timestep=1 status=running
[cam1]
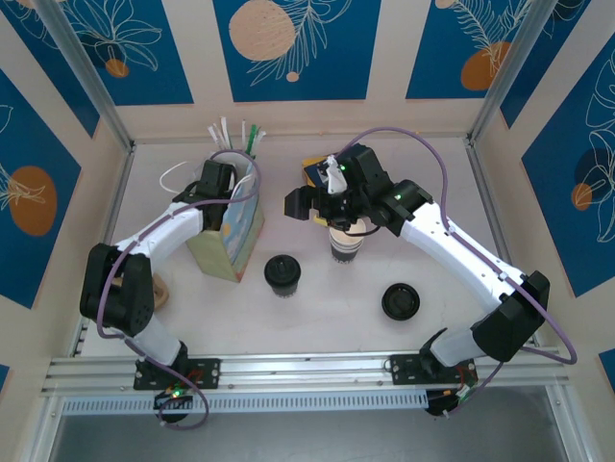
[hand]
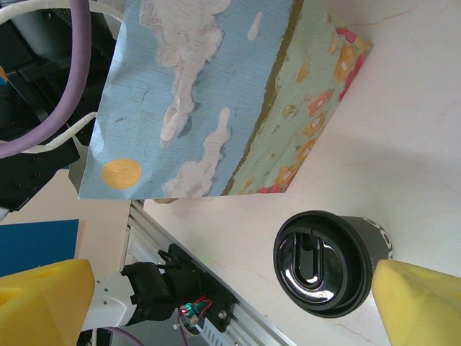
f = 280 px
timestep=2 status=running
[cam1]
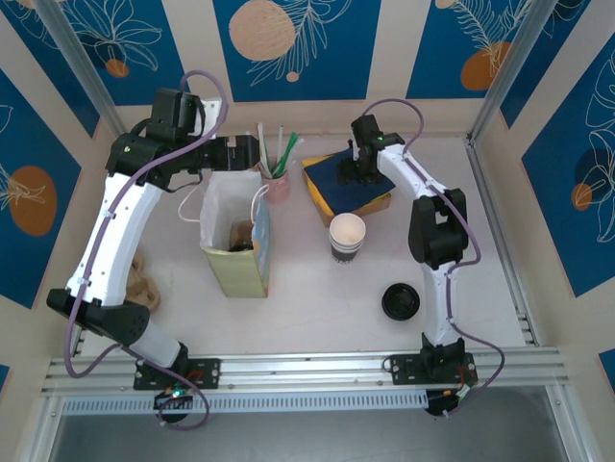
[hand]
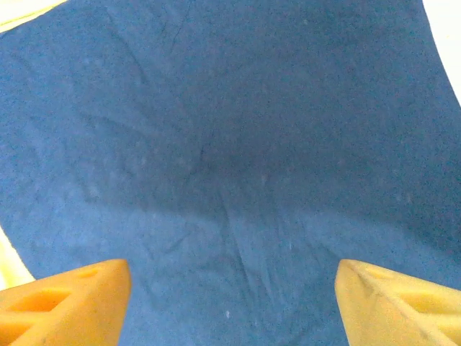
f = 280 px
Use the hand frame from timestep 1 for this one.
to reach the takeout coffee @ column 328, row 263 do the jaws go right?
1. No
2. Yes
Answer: 2
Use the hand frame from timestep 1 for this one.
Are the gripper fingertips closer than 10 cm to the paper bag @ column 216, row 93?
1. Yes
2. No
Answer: 2
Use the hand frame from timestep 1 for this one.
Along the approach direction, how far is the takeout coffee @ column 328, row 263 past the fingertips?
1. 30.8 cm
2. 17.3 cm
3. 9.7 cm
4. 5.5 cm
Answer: 3
